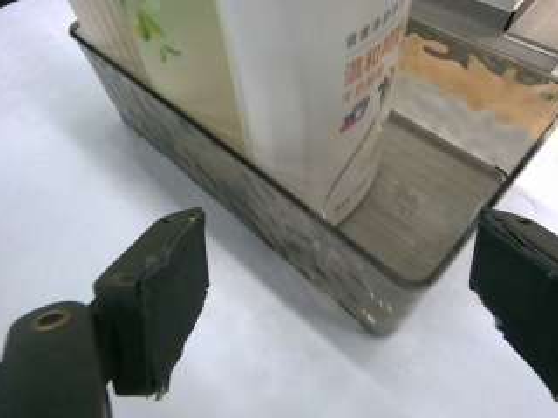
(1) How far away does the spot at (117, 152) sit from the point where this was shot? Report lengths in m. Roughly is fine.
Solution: 0.29 meters from the camera.
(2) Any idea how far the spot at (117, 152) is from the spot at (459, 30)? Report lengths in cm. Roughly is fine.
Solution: Estimated: 153 centimeters.
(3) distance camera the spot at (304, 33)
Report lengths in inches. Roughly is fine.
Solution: 5 inches or so.
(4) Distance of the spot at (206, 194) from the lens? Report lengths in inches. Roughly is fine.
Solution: Maybe 10 inches.
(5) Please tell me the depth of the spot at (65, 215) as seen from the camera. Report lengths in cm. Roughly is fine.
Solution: About 26 centimeters.
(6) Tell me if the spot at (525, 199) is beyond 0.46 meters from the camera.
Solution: No
